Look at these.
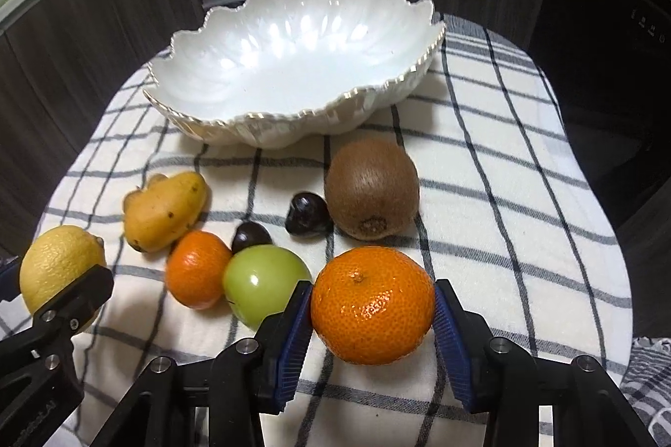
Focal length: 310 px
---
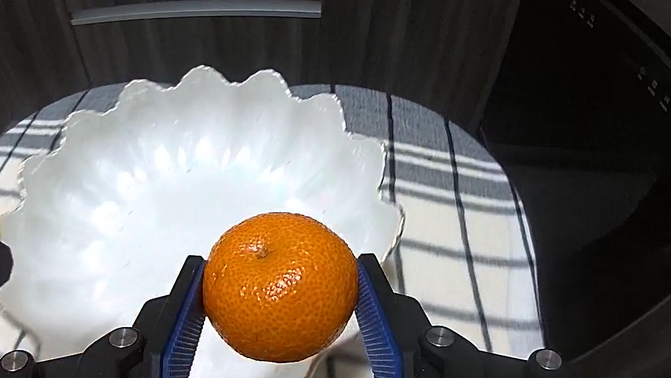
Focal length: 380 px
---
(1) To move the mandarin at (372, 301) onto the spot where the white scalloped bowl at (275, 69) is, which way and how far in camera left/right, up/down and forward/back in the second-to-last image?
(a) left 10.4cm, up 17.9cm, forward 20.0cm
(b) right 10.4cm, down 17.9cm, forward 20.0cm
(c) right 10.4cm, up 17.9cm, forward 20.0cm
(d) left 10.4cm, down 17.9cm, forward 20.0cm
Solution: (a)
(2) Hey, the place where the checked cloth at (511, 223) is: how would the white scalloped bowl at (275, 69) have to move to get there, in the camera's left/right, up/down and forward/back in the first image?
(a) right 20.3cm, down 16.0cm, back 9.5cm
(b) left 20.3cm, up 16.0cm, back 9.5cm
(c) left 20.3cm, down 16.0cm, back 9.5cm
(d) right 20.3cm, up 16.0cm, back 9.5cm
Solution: (a)
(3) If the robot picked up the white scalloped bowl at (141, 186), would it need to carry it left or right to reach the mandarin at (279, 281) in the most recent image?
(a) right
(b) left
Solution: (a)
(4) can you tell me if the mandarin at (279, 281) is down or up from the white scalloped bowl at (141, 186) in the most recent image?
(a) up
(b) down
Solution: (b)
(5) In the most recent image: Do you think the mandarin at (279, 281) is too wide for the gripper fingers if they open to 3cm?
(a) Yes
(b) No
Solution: (a)
